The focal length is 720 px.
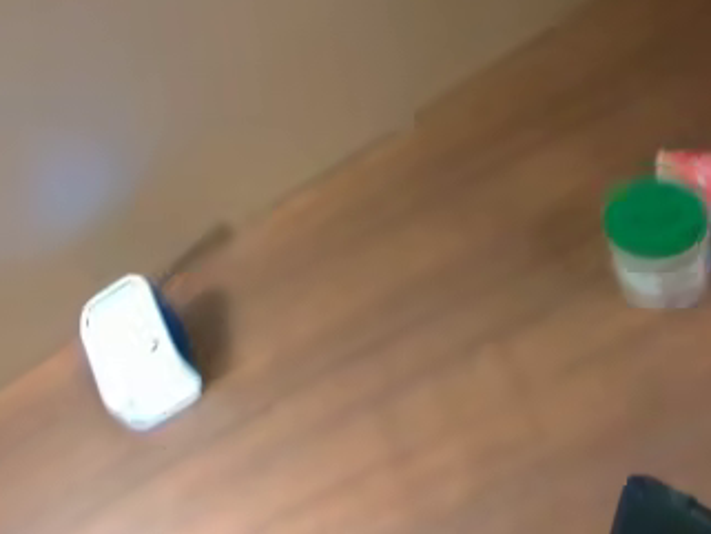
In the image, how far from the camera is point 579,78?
0.744 m

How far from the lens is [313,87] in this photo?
72.6 centimetres

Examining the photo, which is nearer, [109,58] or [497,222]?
[109,58]

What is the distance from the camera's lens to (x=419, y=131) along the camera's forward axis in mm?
797

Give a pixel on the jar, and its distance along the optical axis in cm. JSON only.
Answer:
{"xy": [652, 244], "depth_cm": 52.7}

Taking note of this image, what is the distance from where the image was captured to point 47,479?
2.491 ft

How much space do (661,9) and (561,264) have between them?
302mm

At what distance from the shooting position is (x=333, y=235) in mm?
770

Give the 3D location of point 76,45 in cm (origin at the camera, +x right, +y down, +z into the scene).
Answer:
(-24.3, -19.3, 59.5)

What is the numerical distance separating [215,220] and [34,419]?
0.323 m

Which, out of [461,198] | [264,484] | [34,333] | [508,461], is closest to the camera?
[508,461]

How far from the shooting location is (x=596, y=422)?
0.565 m

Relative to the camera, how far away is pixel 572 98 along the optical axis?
0.734m

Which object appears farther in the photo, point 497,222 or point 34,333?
point 34,333

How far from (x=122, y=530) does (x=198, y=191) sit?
1.156 feet

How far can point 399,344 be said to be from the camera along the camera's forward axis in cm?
66.9

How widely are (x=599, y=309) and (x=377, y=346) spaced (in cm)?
19.2

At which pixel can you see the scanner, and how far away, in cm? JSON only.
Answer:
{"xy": [145, 355], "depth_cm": 69.9}

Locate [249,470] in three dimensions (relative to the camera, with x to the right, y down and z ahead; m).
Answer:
(-0.100, 0.188, 0.664)
